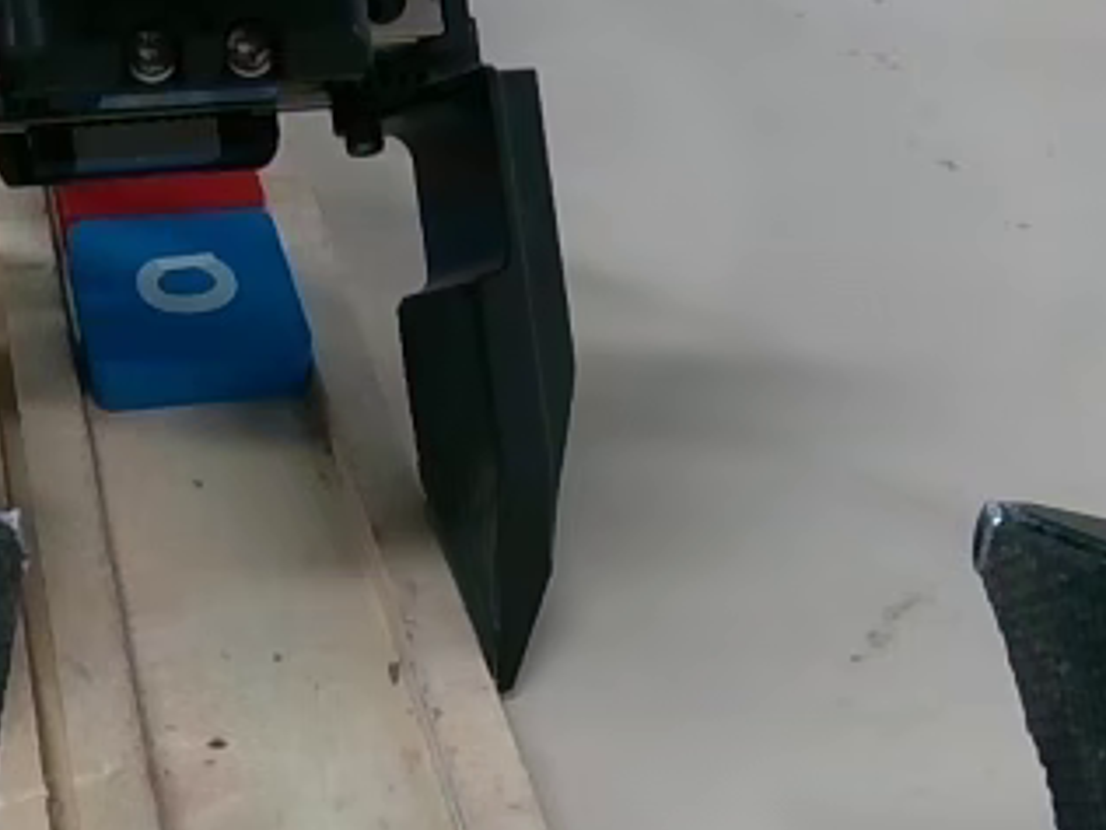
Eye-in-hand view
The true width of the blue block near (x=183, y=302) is 3.1 cm.
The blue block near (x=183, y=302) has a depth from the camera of 19.2 cm.
